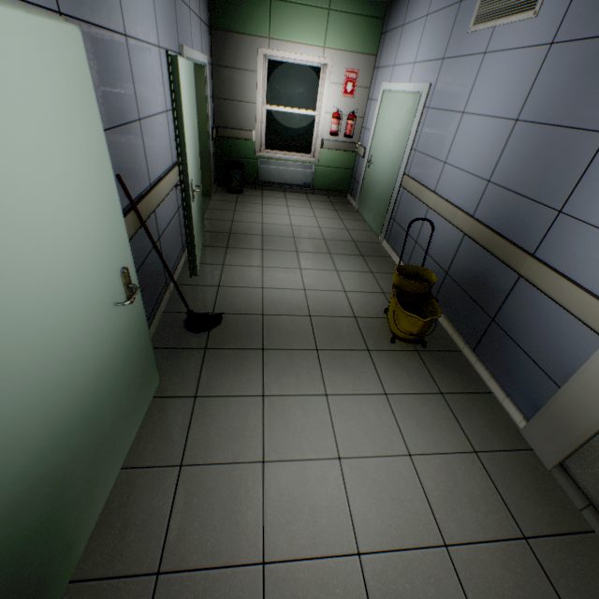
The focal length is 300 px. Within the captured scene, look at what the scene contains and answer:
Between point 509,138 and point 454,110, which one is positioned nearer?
point 509,138

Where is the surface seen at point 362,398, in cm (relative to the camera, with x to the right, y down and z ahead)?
(51, 79, 240)

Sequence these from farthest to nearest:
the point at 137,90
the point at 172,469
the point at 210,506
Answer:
the point at 137,90
the point at 172,469
the point at 210,506

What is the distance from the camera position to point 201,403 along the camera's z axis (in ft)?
7.20

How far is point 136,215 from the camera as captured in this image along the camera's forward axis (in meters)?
2.15

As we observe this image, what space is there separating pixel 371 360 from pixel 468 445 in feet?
3.12

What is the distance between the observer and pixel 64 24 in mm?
1044

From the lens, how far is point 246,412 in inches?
85.8

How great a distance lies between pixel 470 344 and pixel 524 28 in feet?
8.83

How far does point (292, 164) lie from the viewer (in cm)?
645

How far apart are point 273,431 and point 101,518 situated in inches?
40.4

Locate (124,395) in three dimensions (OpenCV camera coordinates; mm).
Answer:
(-1006, 553, 1726)

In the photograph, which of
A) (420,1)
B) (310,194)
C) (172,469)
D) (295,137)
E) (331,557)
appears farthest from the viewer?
(310,194)

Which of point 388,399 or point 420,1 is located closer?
point 388,399

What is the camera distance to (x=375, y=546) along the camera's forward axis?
5.31 feet

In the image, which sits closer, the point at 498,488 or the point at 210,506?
the point at 210,506

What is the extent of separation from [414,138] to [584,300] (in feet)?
10.3

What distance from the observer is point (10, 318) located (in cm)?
93

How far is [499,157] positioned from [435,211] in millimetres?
875

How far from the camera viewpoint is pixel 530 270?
2.25 m

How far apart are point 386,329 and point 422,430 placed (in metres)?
1.13

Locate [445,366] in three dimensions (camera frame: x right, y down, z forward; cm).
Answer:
(137, 63, 281)

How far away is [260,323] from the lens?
3000mm
